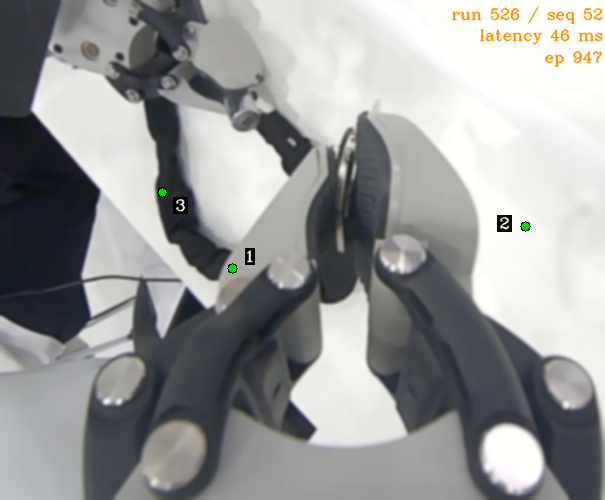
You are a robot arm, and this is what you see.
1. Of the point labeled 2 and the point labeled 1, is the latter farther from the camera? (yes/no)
no
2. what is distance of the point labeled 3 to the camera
38.1 centimetres
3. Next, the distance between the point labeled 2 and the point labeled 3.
28.1 centimetres
